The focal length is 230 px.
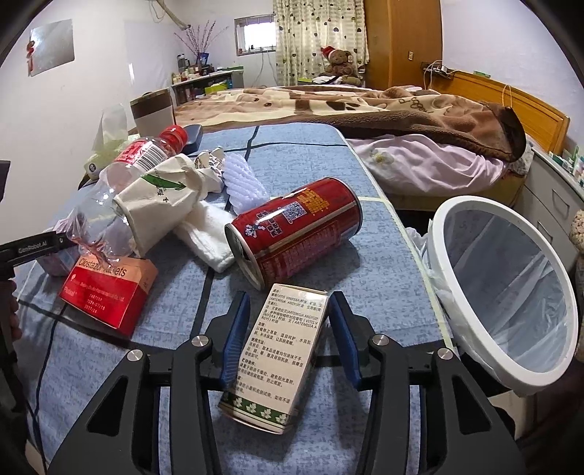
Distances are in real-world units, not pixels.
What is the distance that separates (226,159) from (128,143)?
0.298 meters

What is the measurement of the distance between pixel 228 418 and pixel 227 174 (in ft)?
0.694

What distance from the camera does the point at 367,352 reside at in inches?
2.77

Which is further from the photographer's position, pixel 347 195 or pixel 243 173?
pixel 243 173

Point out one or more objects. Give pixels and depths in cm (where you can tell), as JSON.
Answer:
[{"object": "red can", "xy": [296, 227], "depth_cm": 12.9}, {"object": "white bin", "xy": [511, 289]}, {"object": "crumpled paper cup", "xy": [161, 205], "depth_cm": 13.9}, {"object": "red tablet box", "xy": [110, 292], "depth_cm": 12.6}, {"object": "cream box", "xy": [281, 354], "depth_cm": 8.9}]

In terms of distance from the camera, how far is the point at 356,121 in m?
0.501

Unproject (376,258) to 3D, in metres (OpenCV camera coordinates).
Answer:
(0.068, 0.012, 0.160)

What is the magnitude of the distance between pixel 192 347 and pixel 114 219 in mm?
110

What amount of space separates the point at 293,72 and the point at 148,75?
5.091ft

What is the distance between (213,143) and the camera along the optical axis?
367 millimetres

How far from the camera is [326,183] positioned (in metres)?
0.149

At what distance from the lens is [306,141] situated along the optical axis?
33.8 cm

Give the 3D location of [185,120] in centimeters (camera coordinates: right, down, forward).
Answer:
(-41.4, -50.4, 76.4)

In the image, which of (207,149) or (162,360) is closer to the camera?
(162,360)

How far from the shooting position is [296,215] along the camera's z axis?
0.430 ft

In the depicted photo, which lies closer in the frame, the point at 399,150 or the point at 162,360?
the point at 162,360

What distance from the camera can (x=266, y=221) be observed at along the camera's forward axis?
0.126 m

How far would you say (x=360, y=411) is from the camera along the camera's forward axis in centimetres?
8.7
